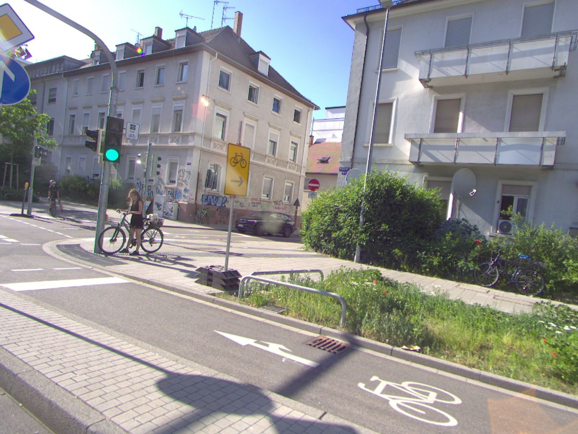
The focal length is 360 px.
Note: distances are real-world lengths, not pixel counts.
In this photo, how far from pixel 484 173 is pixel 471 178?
68cm

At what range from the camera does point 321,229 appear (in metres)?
13.8

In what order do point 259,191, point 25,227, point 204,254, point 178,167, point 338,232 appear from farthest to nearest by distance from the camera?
1. point 259,191
2. point 178,167
3. point 25,227
4. point 338,232
5. point 204,254

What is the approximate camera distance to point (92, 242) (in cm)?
1203

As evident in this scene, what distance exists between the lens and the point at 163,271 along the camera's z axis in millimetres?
8081

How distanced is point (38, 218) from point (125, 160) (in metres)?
13.3

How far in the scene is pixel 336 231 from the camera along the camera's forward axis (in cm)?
1312

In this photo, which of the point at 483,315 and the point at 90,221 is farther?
the point at 90,221

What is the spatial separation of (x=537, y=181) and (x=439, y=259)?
6.39m

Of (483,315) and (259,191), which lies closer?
(483,315)

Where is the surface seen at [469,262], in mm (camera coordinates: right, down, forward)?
(5447, 1326, 10366)

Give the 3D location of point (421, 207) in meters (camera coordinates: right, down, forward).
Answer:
(4.70, -0.34, 12.32)

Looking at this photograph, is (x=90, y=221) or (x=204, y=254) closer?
(x=204, y=254)

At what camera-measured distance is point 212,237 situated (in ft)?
62.4

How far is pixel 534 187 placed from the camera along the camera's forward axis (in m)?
13.5

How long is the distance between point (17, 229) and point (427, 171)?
1614 cm

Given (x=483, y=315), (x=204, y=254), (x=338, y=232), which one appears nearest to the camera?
(x=483, y=315)

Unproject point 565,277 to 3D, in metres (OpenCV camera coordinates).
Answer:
(7.19, 1.51, 8.76)

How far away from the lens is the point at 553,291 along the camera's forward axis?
907cm

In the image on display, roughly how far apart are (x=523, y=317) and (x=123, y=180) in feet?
97.8

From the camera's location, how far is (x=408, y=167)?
53.9 feet

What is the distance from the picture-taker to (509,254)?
990 centimetres

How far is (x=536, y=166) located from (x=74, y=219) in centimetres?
2131
